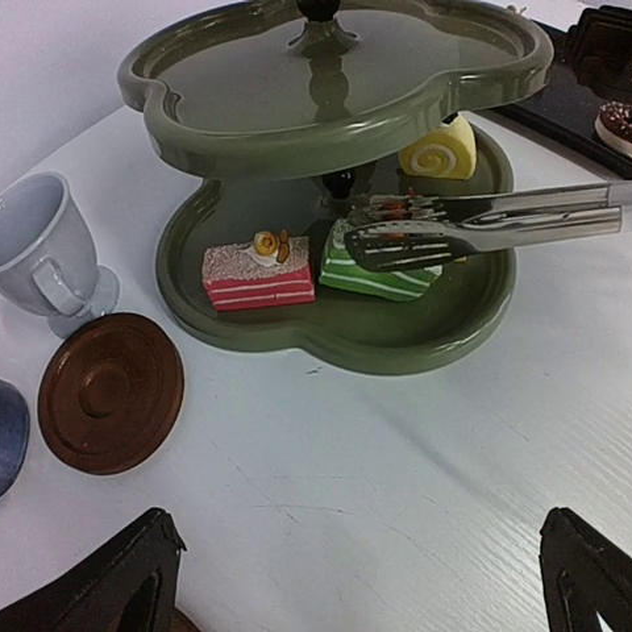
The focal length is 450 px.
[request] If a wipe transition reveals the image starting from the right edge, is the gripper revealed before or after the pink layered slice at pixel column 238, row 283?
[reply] before
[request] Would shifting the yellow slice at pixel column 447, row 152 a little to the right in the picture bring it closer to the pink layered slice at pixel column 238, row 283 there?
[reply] no
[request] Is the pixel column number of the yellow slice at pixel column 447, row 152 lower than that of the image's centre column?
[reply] no
